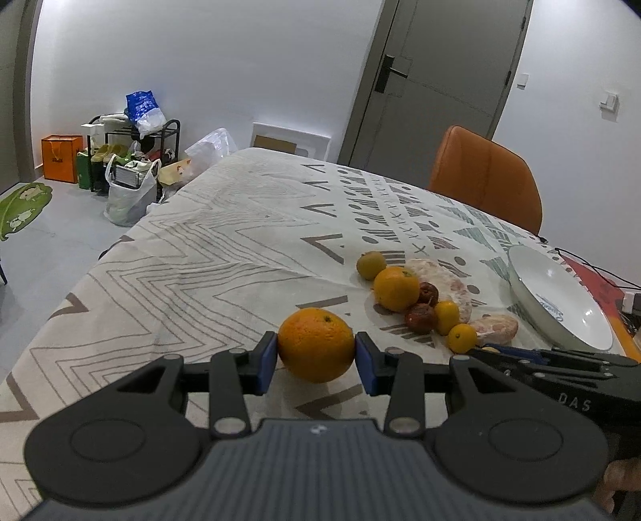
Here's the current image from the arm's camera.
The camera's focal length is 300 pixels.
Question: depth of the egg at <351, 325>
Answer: I don't see any egg in this image.

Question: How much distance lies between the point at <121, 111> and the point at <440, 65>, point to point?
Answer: About 1993 millimeters, straight-line.

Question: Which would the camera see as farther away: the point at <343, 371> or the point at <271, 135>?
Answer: The point at <271, 135>, it's more distant.

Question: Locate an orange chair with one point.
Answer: <486, 178>

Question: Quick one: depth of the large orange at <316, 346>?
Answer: Somewhere near 134 millimeters.

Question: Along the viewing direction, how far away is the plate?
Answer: 339 millimeters or so.

